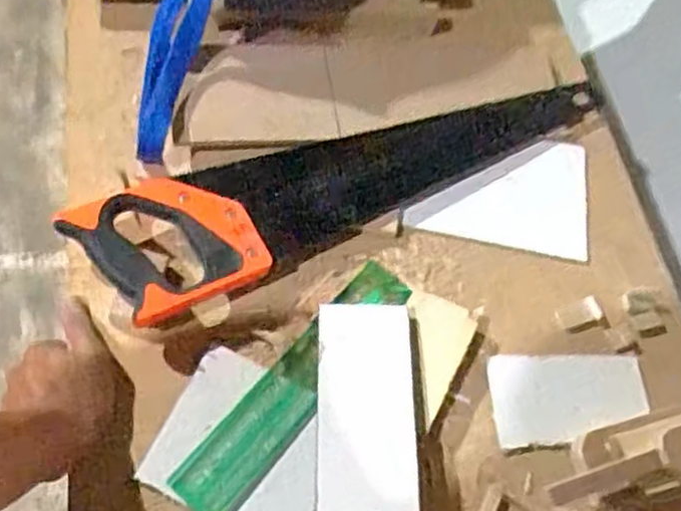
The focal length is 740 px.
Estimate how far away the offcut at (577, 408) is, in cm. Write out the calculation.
Opposite edges: (491, 405), (646, 390)
True size ~ 12.3 cm
Size in the image = sqrt((646 - 491)**2 + (405 - 390)**2) = 156 px
Depth = focal length * true size / size in the image = 740 * 12.3 / 156 = 58.3 cm
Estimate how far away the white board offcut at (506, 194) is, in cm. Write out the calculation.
Opposite edges: (402, 213), (588, 251)
True size ~ 17.5 cm
Size in the image = sqrt((588 - 402)**2 + (251 - 213)**2) = 190 px
Depth = focal length * true size / size in the image = 740 * 17.5 / 190 = 68.2 cm
